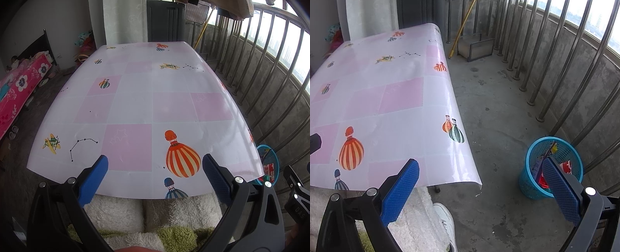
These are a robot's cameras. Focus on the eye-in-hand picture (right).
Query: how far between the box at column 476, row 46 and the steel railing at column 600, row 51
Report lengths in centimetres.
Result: 107.9 centimeters
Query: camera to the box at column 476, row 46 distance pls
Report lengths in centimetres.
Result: 126.2 centimeters
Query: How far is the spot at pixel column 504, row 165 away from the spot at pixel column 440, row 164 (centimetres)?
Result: 56.9 centimeters
